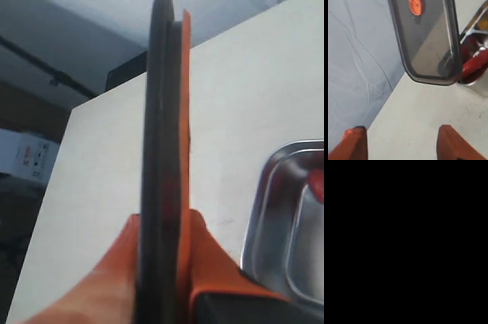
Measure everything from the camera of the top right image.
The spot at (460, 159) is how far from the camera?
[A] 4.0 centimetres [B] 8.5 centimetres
B
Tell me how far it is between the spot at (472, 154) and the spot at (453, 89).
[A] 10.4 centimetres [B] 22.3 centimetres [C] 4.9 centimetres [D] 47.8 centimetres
D
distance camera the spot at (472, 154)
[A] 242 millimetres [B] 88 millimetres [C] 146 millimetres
B
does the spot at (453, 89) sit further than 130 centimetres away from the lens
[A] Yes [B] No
B
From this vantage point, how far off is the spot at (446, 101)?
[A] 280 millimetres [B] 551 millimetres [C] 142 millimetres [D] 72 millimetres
B
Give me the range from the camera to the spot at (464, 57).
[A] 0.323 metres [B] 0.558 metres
B
